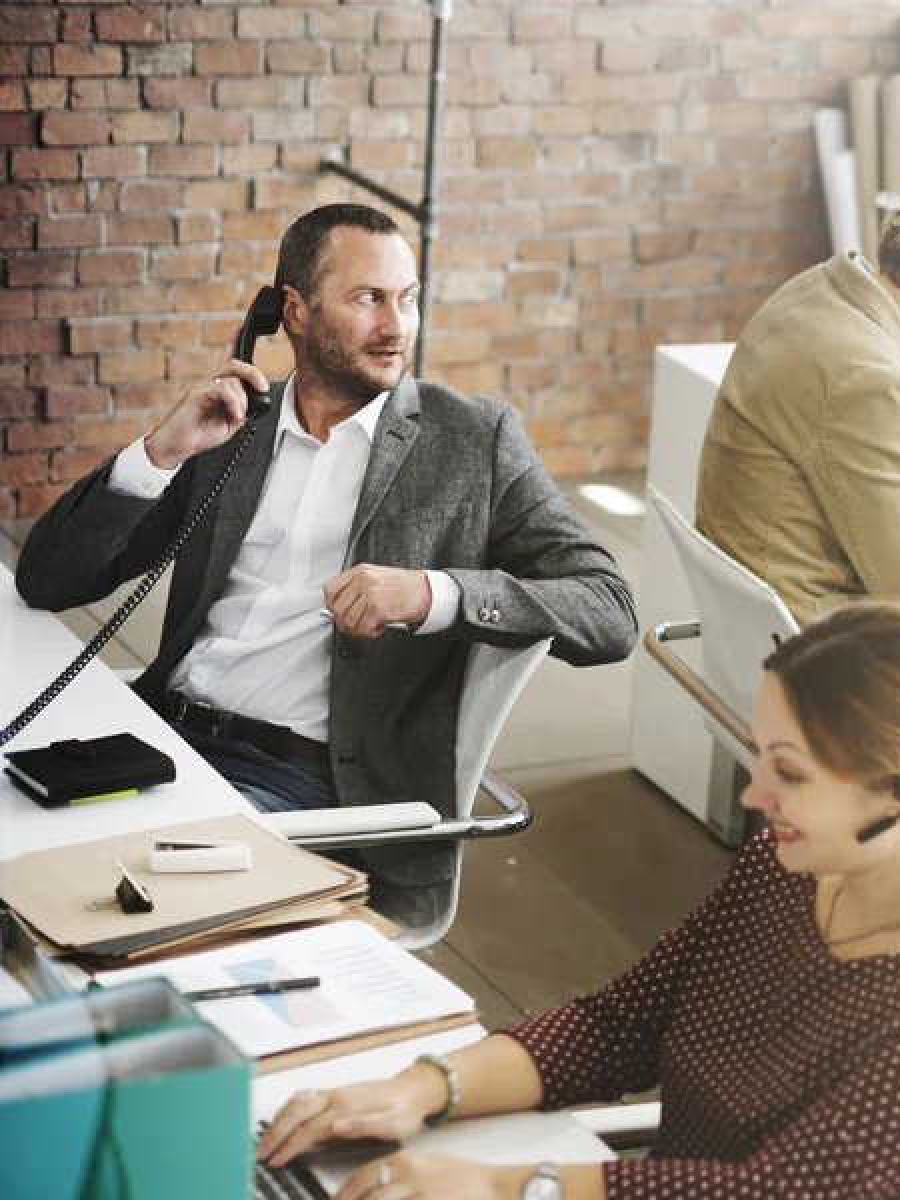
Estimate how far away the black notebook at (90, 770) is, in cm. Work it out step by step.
Edge pixels: (12, 782), (166, 754)
Physical size across the line of sight ~ 18.1 cm
Size in the image = sqrt((166 - 12)**2 + (782 - 754)**2) = 157 px
Focal length ~ 2920 px
Distance = focal length * physical size / size in the image = 2920 * 18.1 / 157 = 336.6 cm
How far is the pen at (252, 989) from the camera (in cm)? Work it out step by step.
Edge pixels: (185, 996), (320, 982)
Physical size across the line of sight ~ 13.9 cm
Size in the image = sqrt((320 - 185)**2 + (996 - 982)**2) = 136 px
Distance = focal length * physical size / size in the image = 2920 * 13.9 / 136 = 298.4 cm
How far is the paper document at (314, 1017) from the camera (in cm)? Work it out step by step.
Edge pixels: (101, 977), (474, 1010)
Physical size across the line of sight ~ 38.6 cm
Size in the image = sqrt((474 - 101)**2 + (1010 - 977)**2) = 374 px
Distance = focal length * physical size / size in the image = 2920 * 38.6 / 374 = 301.4 cm
